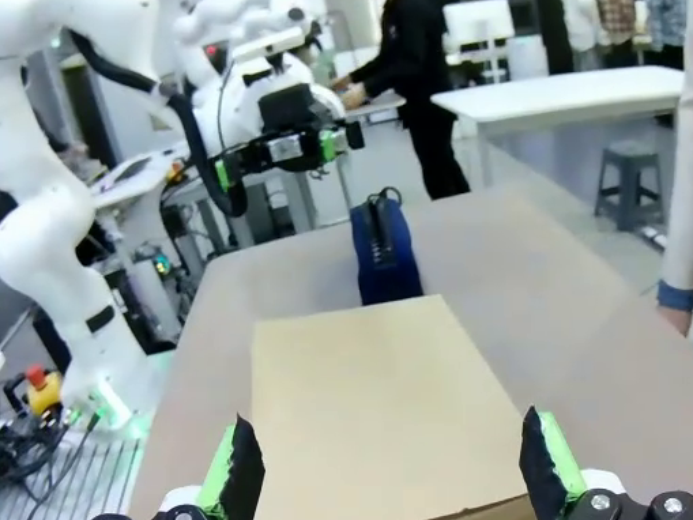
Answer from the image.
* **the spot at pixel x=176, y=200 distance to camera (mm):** 2132
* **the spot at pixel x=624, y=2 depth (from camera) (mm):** 4087
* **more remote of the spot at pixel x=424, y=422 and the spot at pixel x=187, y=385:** spot at pixel x=187, y=385
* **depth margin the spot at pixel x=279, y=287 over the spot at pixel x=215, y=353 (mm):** 119
